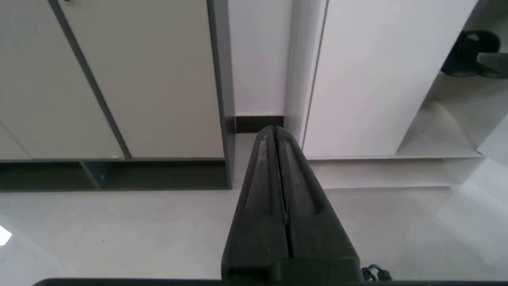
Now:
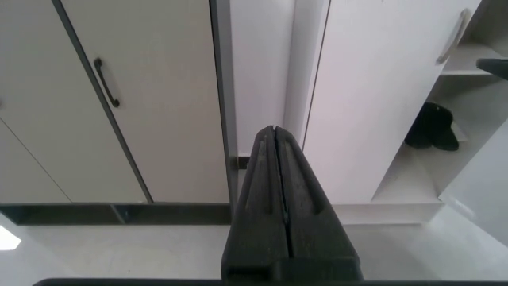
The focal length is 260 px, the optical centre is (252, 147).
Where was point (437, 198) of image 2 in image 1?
[475, 150]
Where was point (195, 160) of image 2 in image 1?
[179, 89]
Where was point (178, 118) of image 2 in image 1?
[152, 19]
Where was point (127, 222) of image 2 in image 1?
[103, 188]
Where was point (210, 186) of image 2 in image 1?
[200, 131]
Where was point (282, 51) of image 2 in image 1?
out of view
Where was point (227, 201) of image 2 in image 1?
[221, 156]
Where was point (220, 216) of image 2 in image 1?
[214, 177]
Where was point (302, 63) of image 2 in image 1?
out of view
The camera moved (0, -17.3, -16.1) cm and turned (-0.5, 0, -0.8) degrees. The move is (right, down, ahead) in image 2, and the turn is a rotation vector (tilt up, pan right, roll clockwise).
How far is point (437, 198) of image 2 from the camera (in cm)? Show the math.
Same point in image 1: (475, 150)
Lens distortion: small
Without the rotation = (475, 150) rotated by (0.5, 0, 0.8) degrees = (475, 151)
Disparity in y = 151 - 198 = -47 px
Pixels from centre = 151 - 147 = 4 px
Depth = (focal length * move down - pixels from centre * move ahead) / disparity = (260 * (-17.3) - 4 * (-16.1)) / (-47) = (-4498 - (-64.4)) / (-47) = -4433.6 / (-47) = 94.3 cm
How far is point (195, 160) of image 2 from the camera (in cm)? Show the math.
Same point in image 1: (179, 89)
Lens distortion: small
Without the rotation = (179, 89) rotated by (0.5, 0, 0.8) degrees = (180, 86)
Disparity in y = 86 - 160 = -74 px
Pixels from centre = 86 - 147 = -61 px
Depth = (focal length * move down - pixels from centre * move ahead) / disparity = (260 * (-17.3) - (-61) * (-16.1)) / (-74) = (-4498 - 982.1) / (-74) = -5480.1 / (-74) = 74.1 cm
